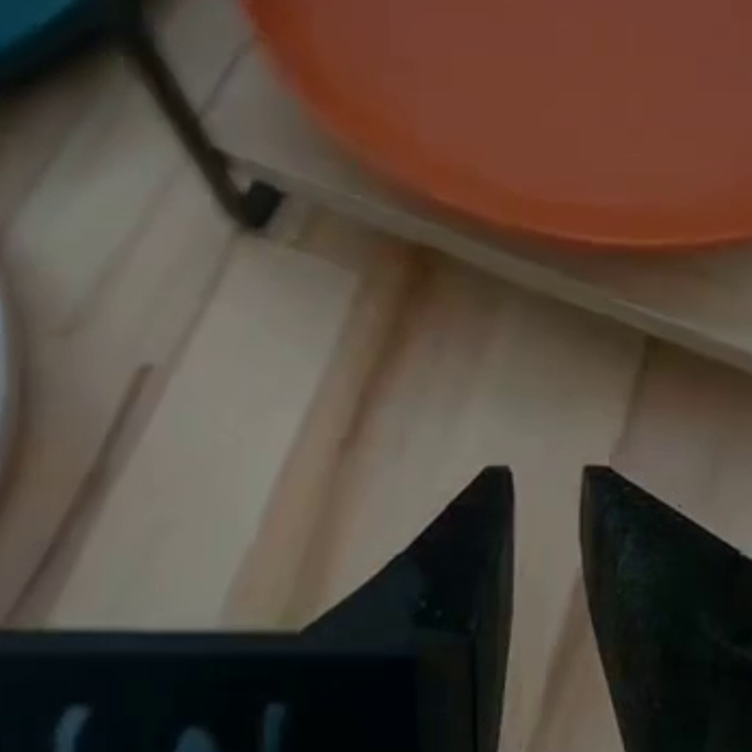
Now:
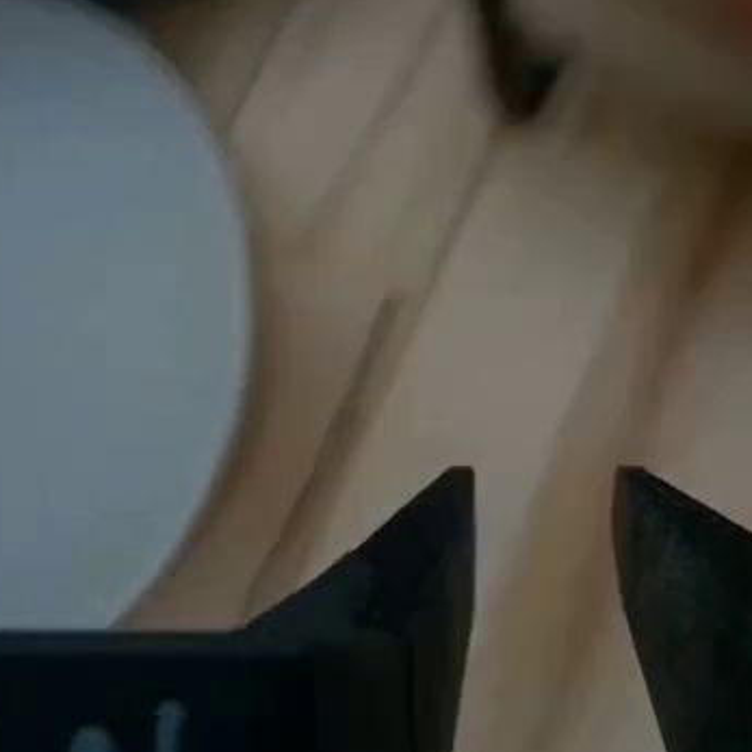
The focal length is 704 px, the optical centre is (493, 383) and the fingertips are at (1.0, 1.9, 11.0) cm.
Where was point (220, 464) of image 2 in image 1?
out of view
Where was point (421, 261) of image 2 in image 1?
[170, 337]
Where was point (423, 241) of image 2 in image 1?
[172, 321]
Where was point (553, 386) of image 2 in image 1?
[276, 434]
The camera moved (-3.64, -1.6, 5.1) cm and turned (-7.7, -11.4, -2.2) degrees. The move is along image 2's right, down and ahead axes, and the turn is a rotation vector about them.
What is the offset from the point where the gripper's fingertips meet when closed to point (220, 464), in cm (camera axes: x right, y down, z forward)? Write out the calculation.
Same point in image 1: out of view, so can't triangulate
Depth by eye ≈ 17.2 cm
Right of the camera = (x - centre x) × depth / focal length = (220 - 493) × 17.2 / 704 = -6.7 cm
Down from the camera = (y - centre y) × depth / focal length = (464 - 383) × 17.2 / 704 = 2.0 cm
Offset = (right, down, depth) - fingertips = (-6.7, 2.0, 17.2) - (1.0, 1.9, 11.0) = (-7.7, 0.1, 6.2) cm
Would the fingertips close on that exact spot? no
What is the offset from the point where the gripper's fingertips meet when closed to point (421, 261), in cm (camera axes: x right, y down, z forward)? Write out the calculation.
Same point in image 1: (170, 337)
Lens distortion: small
Corrected for the turn = (170, 337) rotated by (7.7, 11.4, 2.2) degrees = (327, 237)
Shift in x = 327 - 421 = -94 px
Pixels from centre = 327 - 493 = -166 px
Depth = (focal length × move right - pixels from centre × move ahead) / shift = (704 × (-3.64) - (-166) × 5.1) / (-94) = (-2562.56 - (-846.6)) / (-94) = -1715.96 / (-94) = 18.3 cm
Right of the camera = (x - centre x) × depth / focal length = (421 - 493) × 18.3 / 704 = -1.9 cm
Down from the camera = (y - centre y) × depth / focal length = (261 - 383) × 18.3 / 704 = -3.2 cm
Offset = (right, down, depth) - fingertips = (-1.9, -3.2, 18.3) - (1.0, 1.9, 11.0) = (-2.9, -5.1, 7.3) cm
Would the fingertips close on that exact spot? no
